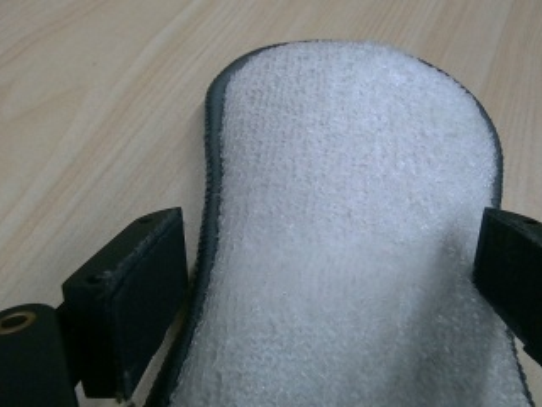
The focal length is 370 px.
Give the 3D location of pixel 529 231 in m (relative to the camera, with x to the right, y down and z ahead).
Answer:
(0.053, 0.006, 0.071)

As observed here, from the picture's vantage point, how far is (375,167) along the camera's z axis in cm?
9.8

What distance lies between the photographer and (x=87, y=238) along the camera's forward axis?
0.115 m

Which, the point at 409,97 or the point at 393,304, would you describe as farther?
the point at 409,97

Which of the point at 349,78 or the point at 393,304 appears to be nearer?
the point at 393,304

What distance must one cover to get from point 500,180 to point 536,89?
0.073 metres

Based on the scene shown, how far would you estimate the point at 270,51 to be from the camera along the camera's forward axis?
0.124 m

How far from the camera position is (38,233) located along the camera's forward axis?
0.115 m

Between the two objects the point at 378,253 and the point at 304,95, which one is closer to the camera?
the point at 378,253

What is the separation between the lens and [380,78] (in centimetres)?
11.7

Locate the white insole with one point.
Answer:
(354, 221)

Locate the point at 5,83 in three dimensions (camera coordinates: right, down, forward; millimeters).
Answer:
(-93, -42, 136)

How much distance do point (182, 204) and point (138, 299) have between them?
0.177 feet

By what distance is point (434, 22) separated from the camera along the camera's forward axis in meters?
0.160

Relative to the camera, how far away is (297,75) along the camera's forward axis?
11.4 cm

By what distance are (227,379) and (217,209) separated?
0.129 ft

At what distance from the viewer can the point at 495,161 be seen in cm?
10.7

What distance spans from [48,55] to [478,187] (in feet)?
0.512
